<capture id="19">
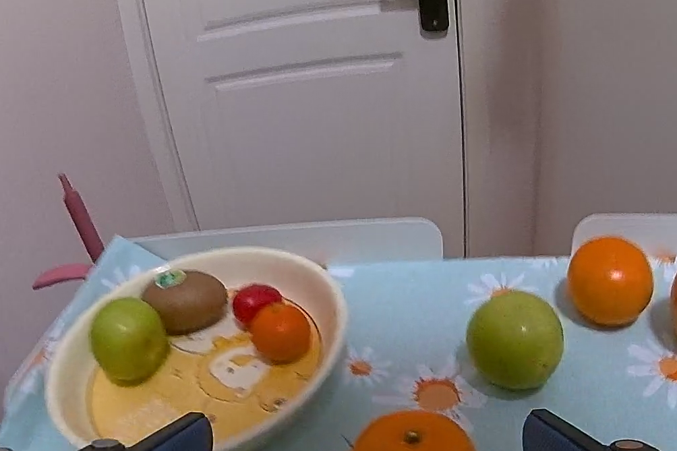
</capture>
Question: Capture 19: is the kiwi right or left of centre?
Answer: left

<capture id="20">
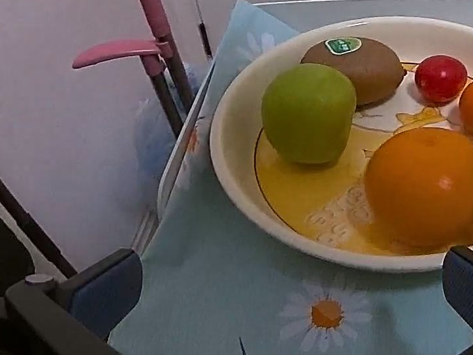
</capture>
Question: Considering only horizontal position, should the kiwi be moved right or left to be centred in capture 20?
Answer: left

